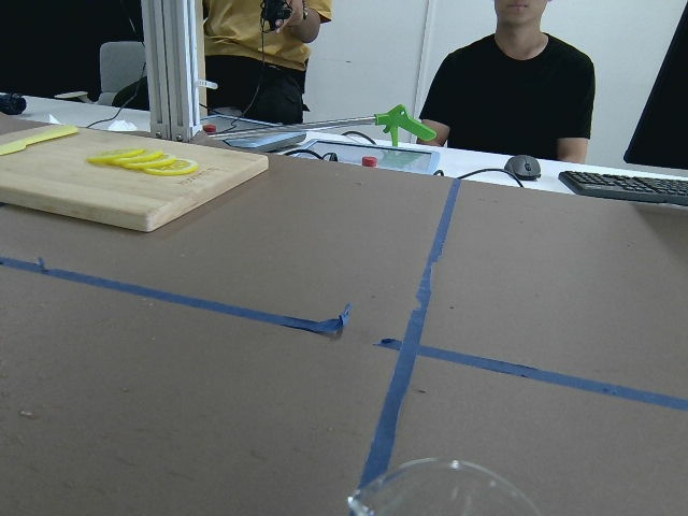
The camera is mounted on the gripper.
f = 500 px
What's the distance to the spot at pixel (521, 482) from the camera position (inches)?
8.5
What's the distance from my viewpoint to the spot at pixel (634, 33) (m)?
2.143
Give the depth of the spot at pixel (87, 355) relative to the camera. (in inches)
10.7
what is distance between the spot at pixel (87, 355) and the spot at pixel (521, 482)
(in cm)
22.9
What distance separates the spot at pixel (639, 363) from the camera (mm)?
302
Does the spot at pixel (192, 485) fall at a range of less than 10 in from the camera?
Yes
